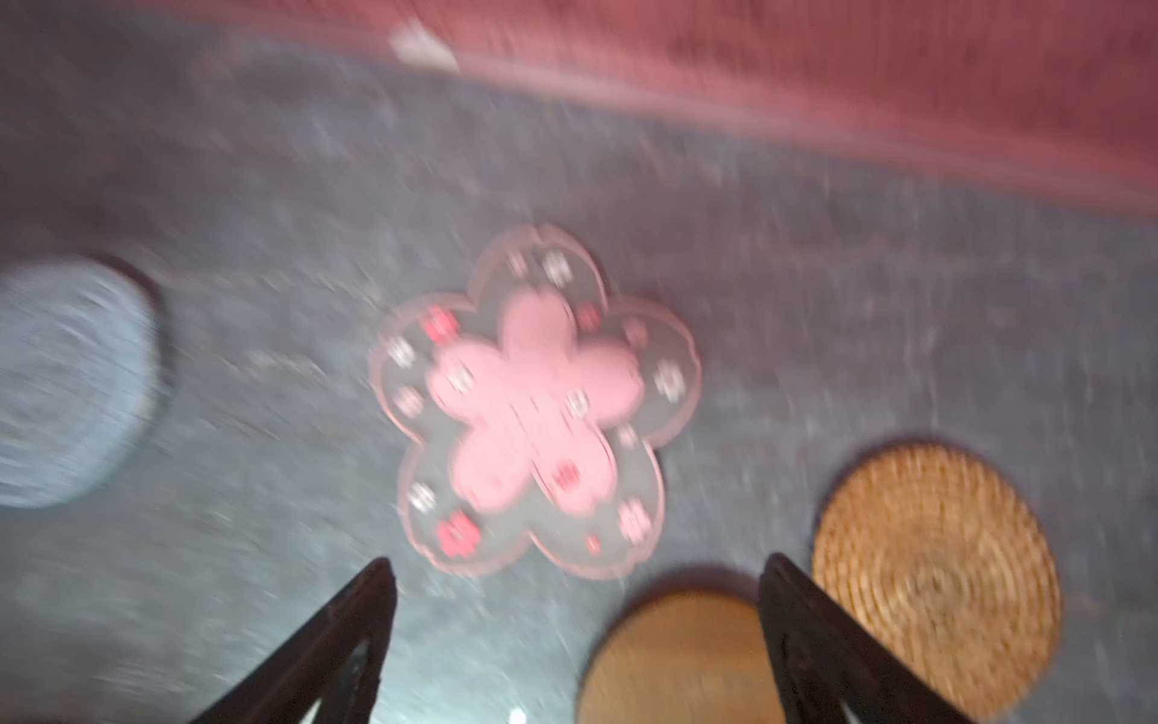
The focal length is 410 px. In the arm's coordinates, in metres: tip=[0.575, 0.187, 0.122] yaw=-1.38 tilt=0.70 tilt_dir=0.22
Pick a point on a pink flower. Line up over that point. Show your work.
Pink flower: at (531, 400)
Going straight down, the gripper lands at: (578, 524)
Offset right in the image ≈ -0.022 m
Offset up in the image ≈ 0.053 m
Image right, in the arm's axes = (cos(yaw), sin(yaw)) = (cos(-1.38), sin(-1.38)) = (0.190, -0.982)
Image up, in the arm's axes = (-sin(yaw), cos(yaw)) = (0.982, 0.190)
Move = offset right * image right + offset up * image up = -0.022 * (0.190, -0.982) + 0.053 * (0.982, 0.190) = (0.048, 0.032) m
Target = tip + move = (0.575, 0.187) + (0.048, 0.032) = (0.623, 0.219) m
Length of the move = sqrt(0.048^2 + 0.032^2) = 0.058 m
Lined up before moving (within 0.02 m)? 0.058 >= 0.02, so no
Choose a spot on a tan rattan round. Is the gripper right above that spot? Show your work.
Tan rattan round: at (933, 576)
Going straight down, the gripper lands at: (578, 524)
Offset right in the image ≈ 0.157 m
Offset up in the image ≈ -0.019 m
Image right, in the arm's axes = (cos(yaw), sin(yaw)) = (cos(-1.38), sin(-1.38)) = (0.190, -0.982)
Image up, in the arm's axes = (-sin(yaw), cos(yaw)) = (0.982, 0.190)
Move = offset right * image right + offset up * image up = 0.157 * (0.190, -0.982) + (-0.019) * (0.982, 0.190) = (0.011, -0.158) m
Target = tip + move = (0.575, 0.187) + (0.011, -0.158) = (0.586, 0.029) m
Length of the move = sqrt(0.011^2 + (-0.158)^2) = 0.158 m
Lined up (within 0.02 m)? 0.158 >= 0.02, so no
